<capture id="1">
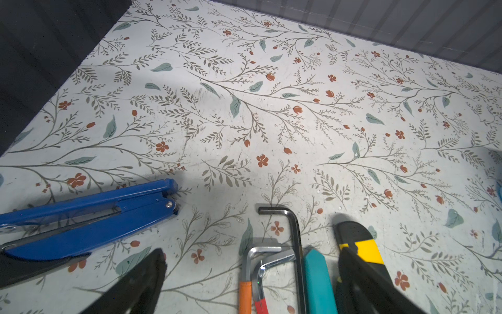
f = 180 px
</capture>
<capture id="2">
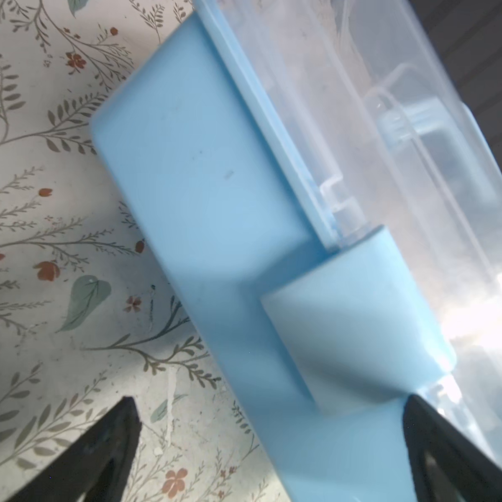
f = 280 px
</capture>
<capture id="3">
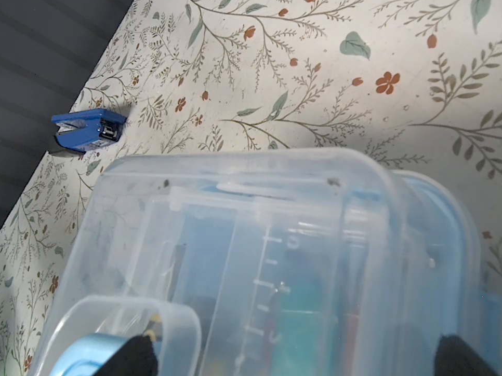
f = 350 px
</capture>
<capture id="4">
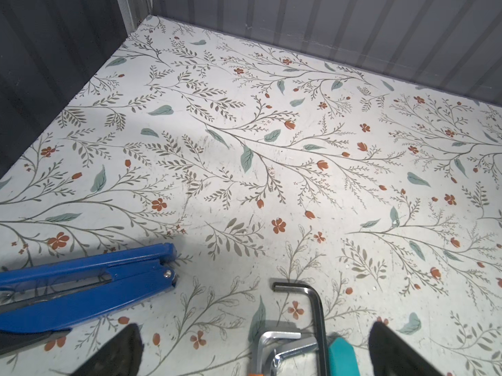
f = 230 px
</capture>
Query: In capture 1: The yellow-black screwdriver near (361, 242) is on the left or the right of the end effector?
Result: right
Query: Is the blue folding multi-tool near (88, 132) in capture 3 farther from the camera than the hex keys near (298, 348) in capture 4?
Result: Yes.
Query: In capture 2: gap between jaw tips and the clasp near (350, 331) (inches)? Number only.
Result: 1.5
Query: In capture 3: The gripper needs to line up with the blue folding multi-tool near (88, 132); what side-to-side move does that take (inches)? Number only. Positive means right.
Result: -10.0
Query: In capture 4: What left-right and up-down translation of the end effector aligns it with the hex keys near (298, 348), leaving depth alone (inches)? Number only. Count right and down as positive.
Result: +1.5, +3.8
